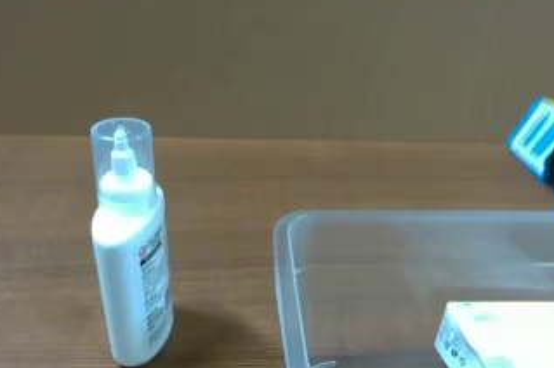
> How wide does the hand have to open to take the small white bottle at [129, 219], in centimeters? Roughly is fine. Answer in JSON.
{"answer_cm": 4}
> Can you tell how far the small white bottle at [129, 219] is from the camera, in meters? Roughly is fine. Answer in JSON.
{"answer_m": 0.29}
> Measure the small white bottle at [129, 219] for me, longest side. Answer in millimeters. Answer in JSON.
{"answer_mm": 141}
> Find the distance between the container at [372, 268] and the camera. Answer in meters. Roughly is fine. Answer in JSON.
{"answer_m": 0.32}
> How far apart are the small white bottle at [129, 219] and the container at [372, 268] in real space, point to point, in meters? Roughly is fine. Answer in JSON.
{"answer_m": 0.13}
